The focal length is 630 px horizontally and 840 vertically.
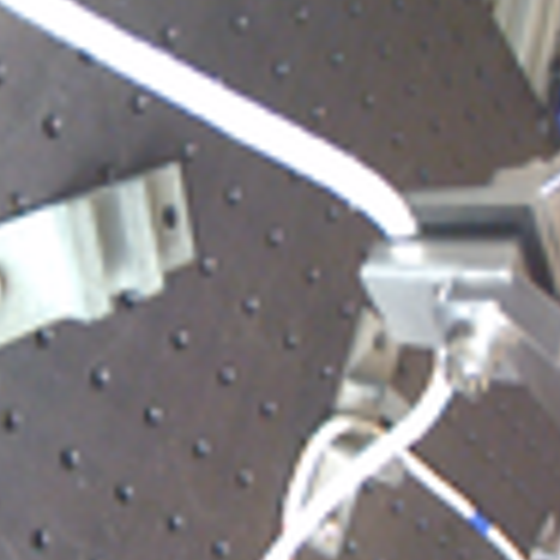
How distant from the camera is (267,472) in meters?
0.269

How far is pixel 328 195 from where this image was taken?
287 mm

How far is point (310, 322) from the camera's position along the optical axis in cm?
28.2

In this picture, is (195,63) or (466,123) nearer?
(195,63)

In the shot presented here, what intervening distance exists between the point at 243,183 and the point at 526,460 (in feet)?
0.882

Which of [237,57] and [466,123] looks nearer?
[237,57]

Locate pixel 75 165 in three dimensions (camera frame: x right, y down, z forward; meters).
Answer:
(-0.072, -0.030, 0.213)

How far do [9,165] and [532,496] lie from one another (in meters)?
0.377

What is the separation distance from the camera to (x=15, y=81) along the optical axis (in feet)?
0.651

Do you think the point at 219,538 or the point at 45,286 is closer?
the point at 45,286

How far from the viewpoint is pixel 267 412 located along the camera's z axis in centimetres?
27.1

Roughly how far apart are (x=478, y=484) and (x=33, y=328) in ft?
0.917

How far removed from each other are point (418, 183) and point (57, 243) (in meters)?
0.198

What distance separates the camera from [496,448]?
0.383 metres

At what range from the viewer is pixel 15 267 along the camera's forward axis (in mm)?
198

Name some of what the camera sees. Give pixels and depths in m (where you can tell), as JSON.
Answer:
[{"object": "fixture", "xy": [75, 255], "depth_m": 0.188}, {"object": "cable", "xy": [165, 87]}]

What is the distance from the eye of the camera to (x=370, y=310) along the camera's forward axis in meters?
0.306

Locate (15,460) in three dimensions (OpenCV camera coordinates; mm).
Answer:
(-91, 47, 201)
